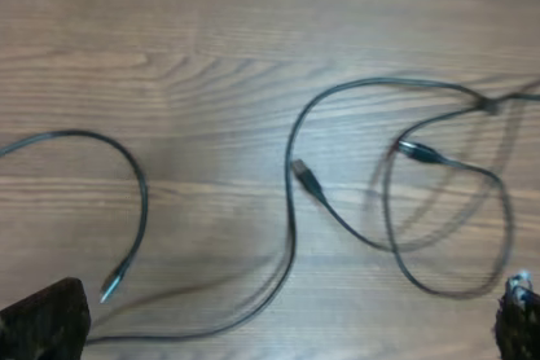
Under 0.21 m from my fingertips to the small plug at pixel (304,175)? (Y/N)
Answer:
N
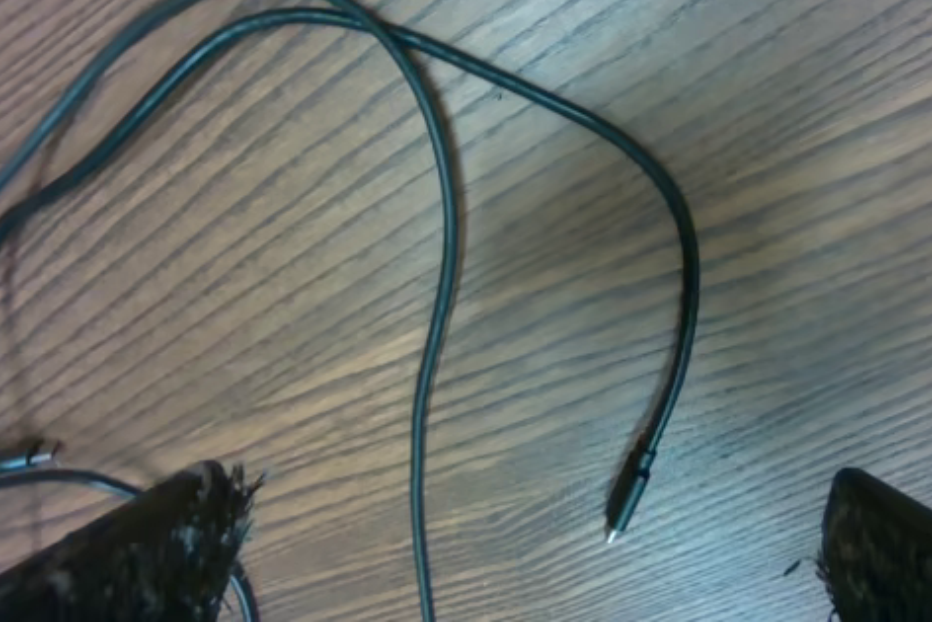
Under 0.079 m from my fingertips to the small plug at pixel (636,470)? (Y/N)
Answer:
N
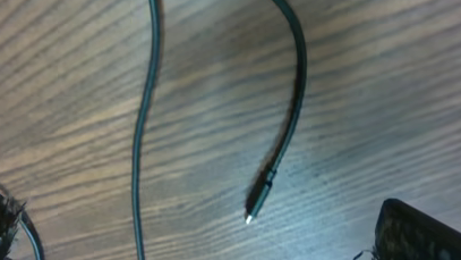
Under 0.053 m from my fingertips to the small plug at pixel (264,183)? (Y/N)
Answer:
N
